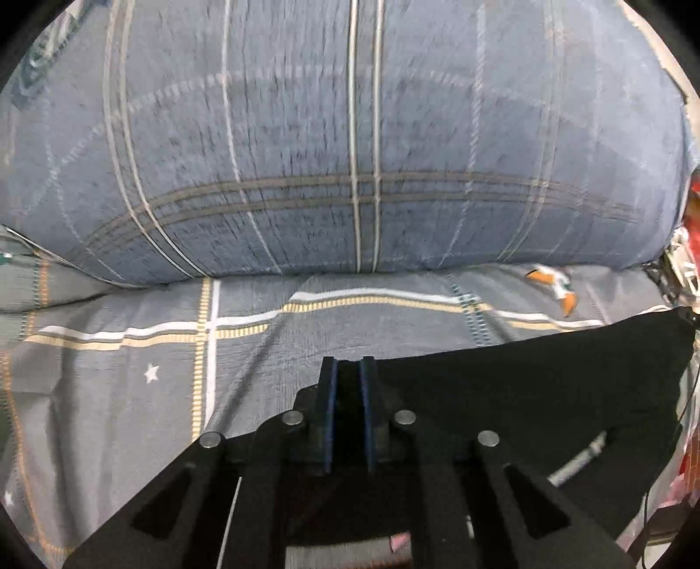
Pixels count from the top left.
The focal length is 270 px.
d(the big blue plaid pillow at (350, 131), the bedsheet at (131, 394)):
23.0 cm.
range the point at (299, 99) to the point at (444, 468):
17.4 cm.
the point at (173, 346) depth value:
16.3 cm.
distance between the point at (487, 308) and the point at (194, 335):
22.7 cm.
